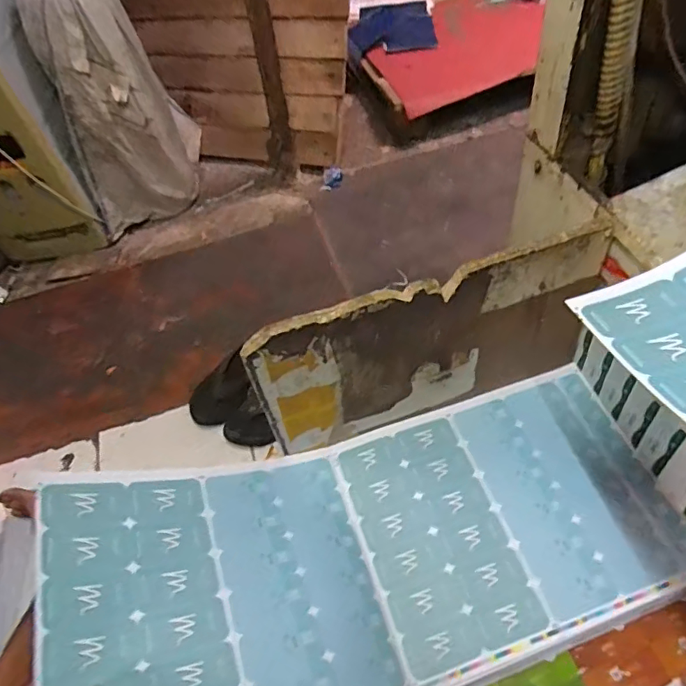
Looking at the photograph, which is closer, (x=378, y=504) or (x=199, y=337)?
(x=378, y=504)

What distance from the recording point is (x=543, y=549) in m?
0.695

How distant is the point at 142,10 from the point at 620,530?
1.839m

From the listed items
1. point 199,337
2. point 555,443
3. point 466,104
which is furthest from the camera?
point 466,104

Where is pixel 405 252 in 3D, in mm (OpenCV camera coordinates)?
(166, -230, 1380)

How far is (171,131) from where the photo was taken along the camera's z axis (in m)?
1.540

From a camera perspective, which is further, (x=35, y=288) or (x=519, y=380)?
(x=35, y=288)

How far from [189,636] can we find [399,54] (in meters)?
1.802

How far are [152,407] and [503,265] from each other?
0.896 metres

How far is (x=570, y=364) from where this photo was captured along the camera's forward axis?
2.838ft

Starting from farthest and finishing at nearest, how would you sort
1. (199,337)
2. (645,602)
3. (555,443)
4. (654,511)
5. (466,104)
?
(466,104), (199,337), (555,443), (654,511), (645,602)

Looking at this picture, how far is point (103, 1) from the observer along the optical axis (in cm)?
122.4

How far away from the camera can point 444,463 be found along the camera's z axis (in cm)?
78.9

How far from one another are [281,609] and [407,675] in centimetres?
17.4

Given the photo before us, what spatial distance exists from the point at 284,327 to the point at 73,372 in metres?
0.881

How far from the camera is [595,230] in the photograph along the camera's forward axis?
2.187 ft

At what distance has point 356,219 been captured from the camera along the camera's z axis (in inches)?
58.17

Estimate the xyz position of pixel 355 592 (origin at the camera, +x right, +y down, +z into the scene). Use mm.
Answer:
(17, 328, 665)

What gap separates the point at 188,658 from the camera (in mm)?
572

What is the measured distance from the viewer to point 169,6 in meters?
1.715

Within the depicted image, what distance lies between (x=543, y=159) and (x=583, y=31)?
6.98 inches

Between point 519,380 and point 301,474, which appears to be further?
point 519,380

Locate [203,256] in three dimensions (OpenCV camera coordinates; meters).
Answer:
(-0.374, -0.227, 1.472)
